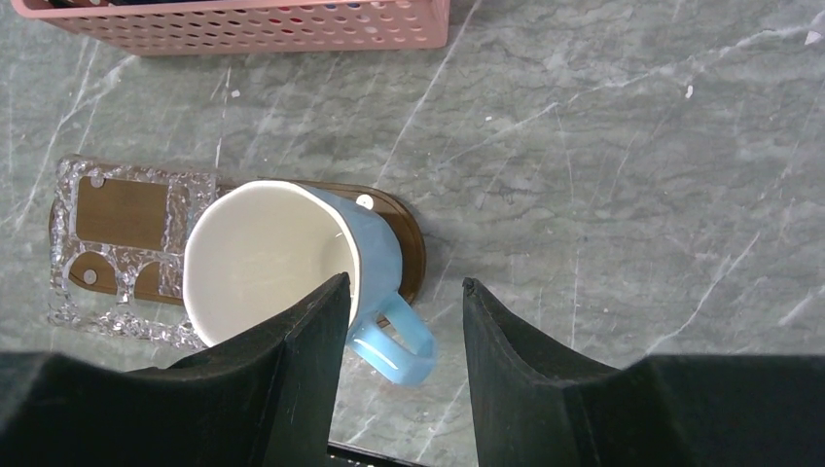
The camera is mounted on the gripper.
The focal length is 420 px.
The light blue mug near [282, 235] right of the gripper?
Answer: No.
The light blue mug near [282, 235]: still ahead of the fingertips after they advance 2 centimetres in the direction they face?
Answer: Yes.
